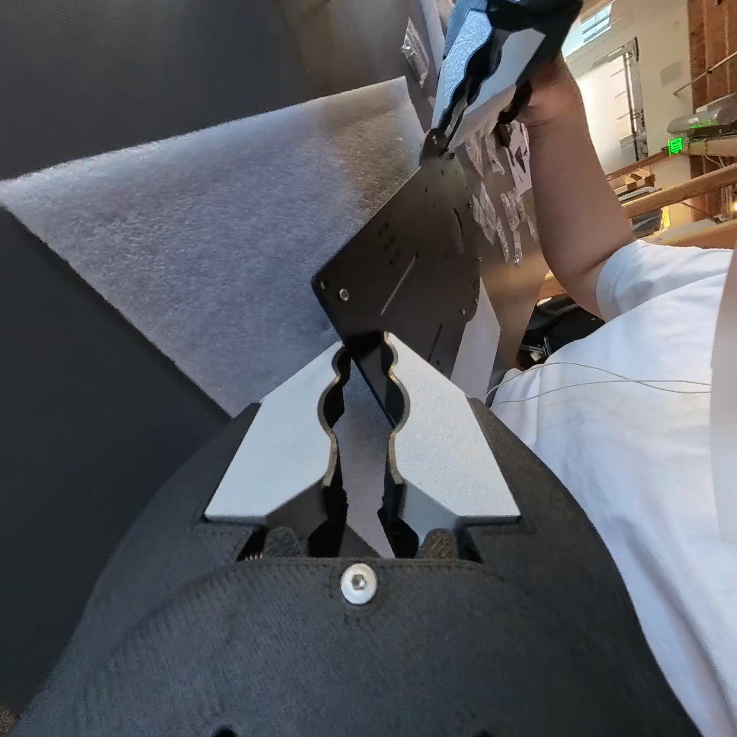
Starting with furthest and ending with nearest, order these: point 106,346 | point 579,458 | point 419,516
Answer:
1. point 579,458
2. point 106,346
3. point 419,516

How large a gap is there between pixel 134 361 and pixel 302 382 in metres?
0.05

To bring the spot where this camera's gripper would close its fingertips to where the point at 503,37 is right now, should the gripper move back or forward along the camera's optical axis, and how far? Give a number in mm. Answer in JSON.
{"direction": "forward", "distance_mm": 104}

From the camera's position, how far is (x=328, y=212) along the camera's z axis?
17.5 cm

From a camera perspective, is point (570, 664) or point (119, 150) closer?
point (570, 664)

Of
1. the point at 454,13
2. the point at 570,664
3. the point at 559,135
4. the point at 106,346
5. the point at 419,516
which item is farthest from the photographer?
the point at 559,135

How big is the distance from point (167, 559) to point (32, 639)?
2.23 inches

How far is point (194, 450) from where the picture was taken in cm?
10.7

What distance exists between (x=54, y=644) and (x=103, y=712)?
66 millimetres

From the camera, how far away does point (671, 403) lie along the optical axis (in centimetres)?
22.5

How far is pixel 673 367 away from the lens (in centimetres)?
24.3

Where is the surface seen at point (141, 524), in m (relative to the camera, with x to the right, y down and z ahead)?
(-0.046, 0.032, 0.063)

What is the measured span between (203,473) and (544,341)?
3.31m

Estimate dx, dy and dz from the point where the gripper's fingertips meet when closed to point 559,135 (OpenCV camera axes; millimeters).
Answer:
(214, -246, 192)

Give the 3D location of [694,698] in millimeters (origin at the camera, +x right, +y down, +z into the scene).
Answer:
(168, 170, 160)

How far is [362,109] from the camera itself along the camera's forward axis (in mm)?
217

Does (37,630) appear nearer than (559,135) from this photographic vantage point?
Yes

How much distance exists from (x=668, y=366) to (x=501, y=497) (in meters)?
0.28

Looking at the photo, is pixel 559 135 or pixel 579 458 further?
pixel 559 135

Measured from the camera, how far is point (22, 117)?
0.09 metres

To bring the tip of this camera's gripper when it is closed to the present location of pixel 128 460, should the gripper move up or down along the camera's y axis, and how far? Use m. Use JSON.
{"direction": "down", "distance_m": 0.042}

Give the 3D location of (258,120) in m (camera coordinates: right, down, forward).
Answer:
(-0.052, -0.118, 0.147)

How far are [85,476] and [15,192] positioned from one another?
7.8 centimetres

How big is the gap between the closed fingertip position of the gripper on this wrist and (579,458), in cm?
19.2

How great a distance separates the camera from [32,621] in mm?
75

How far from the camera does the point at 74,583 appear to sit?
0.08 metres

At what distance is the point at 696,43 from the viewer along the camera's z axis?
15.853 ft
